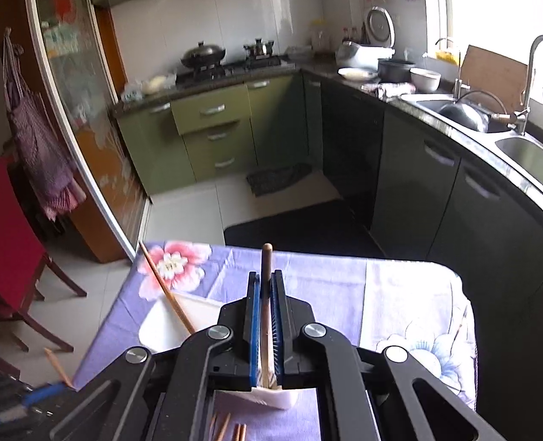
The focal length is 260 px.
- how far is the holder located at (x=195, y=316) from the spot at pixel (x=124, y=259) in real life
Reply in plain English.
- Around 5.1 feet, point to point.
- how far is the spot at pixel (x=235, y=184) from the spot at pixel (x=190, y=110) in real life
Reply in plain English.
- Around 2.3 feet, point to point.
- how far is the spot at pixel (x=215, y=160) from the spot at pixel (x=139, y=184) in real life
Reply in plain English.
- Around 2.0 feet, point to point.
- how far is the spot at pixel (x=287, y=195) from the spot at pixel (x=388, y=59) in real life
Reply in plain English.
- Around 3.6 feet, point to point.
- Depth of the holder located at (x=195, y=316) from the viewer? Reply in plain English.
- It's 0.8 feet away.
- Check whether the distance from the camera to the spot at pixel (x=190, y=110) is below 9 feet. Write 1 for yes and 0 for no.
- 1
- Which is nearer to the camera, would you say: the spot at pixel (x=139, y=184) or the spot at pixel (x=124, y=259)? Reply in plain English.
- The spot at pixel (x=124, y=259) sits closer.
